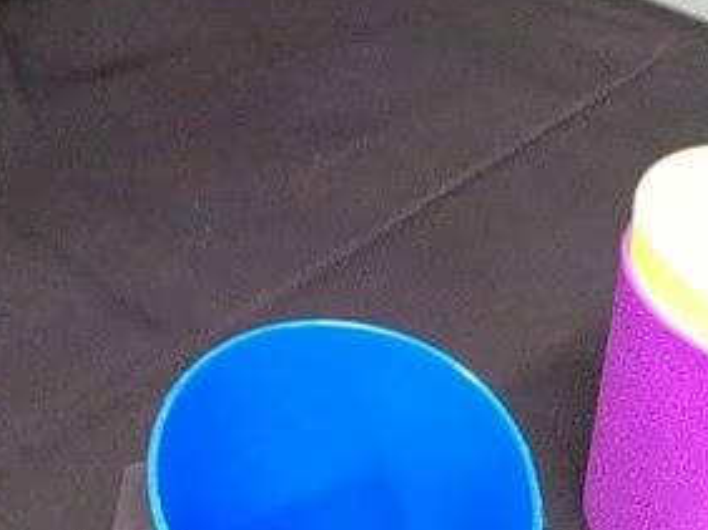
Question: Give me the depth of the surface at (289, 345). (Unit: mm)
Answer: Approximately 172 mm.

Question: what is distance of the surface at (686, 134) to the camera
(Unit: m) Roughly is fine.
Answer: Approximately 0.42 m.

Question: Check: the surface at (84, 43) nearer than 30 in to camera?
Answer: Yes.

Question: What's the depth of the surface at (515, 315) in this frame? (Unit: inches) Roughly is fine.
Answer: Approximately 13 in.

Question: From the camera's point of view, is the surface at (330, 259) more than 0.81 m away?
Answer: No.

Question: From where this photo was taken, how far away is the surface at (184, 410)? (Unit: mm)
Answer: Approximately 164 mm.

